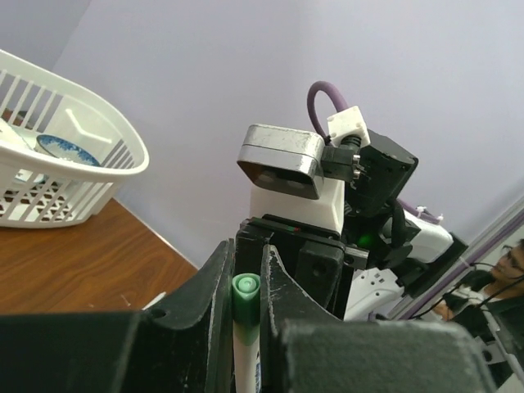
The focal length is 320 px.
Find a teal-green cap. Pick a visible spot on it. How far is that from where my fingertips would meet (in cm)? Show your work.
Where the fingertips would meet: pixel (249, 252), depth ≈ 14.8 cm
Teal-green cap: pixel (246, 284), depth ≈ 12.0 cm
Forward = object depth − fingertip depth = 12.0 − 14.8 = -2.8 cm
Right of the fingertips ≈ 0.1 cm
Down from the fingertips ≈ 0.8 cm
Total distance = √(forward² + right² + down²) = √((-2.8)² + 0.1² + 0.8²) = 2.9 cm
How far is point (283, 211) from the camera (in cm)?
19.7
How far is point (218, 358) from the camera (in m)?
0.083
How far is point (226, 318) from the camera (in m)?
0.099
